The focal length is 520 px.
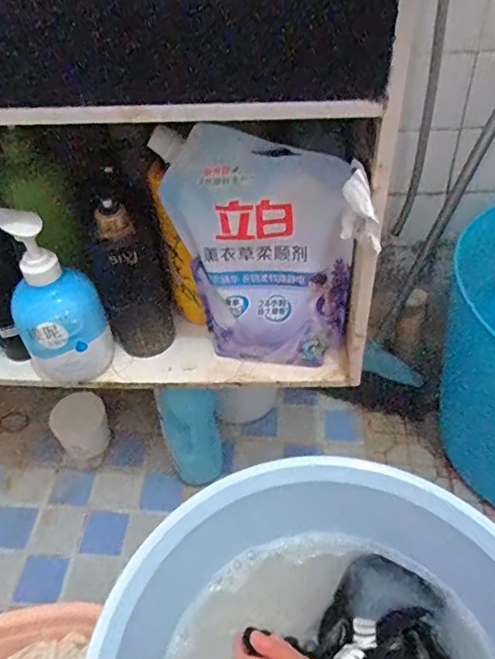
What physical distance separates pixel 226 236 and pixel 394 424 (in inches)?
22.91

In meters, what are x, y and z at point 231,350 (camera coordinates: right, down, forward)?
(-0.018, 0.024, 0.590)

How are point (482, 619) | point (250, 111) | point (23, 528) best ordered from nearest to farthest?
point (250, 111) → point (482, 619) → point (23, 528)

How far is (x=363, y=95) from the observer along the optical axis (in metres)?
0.35

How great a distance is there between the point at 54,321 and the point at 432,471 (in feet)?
2.21

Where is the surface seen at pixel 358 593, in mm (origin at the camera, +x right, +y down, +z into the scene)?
(112, 269, 531)

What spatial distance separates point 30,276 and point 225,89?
10.80 inches

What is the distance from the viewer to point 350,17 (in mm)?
321

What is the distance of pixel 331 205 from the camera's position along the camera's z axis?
481mm

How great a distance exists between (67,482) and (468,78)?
877 mm

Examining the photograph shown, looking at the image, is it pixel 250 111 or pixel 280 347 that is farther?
pixel 280 347

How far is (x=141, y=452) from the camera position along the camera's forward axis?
2.950 ft

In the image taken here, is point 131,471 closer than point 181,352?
No

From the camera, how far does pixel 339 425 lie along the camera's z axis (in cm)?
94.8

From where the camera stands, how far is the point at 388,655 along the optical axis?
48.4cm

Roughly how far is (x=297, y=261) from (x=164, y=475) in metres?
0.52

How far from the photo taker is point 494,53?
0.73m

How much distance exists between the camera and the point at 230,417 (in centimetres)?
95.7

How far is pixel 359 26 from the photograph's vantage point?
32.4 cm

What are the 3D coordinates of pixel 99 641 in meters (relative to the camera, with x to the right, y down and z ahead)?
(-0.119, 0.250, 0.417)

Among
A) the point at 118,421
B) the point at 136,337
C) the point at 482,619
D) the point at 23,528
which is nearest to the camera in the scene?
the point at 482,619

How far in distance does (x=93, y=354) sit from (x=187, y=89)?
310 mm

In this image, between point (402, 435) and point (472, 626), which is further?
point (402, 435)
